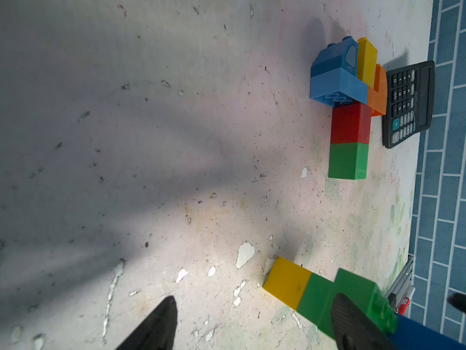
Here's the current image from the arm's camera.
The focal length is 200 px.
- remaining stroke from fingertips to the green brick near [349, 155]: 0.150 meters
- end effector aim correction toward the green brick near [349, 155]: right by 0.106 meters, then up by 0.014 meters
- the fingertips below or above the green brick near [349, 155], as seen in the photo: below
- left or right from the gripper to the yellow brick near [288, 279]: right
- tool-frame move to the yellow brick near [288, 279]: right by 0.029 meters, then down by 0.058 meters, then forward by 0.057 meters
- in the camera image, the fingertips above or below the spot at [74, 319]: above
